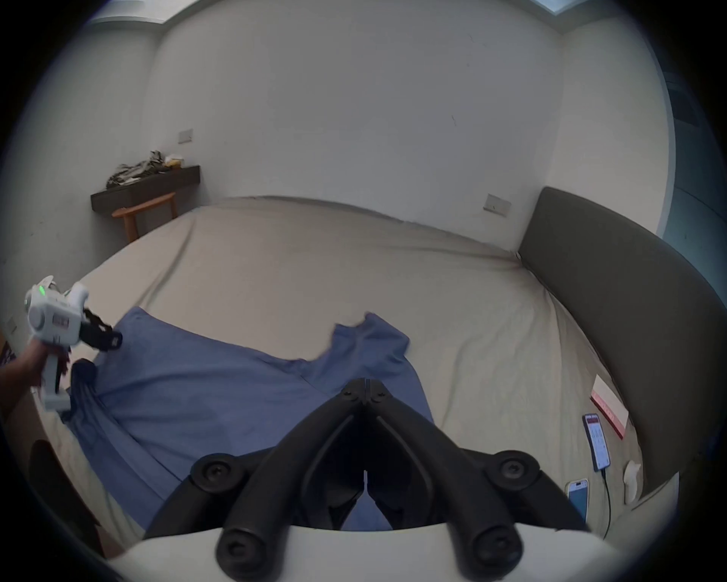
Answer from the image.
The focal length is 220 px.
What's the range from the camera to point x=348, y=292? around 540 mm
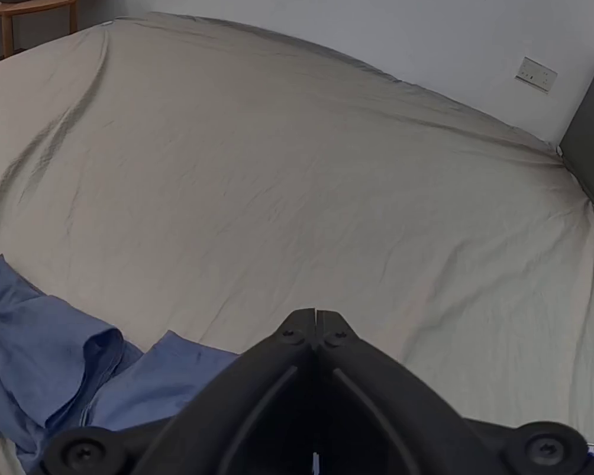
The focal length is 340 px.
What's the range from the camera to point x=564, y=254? around 621 mm
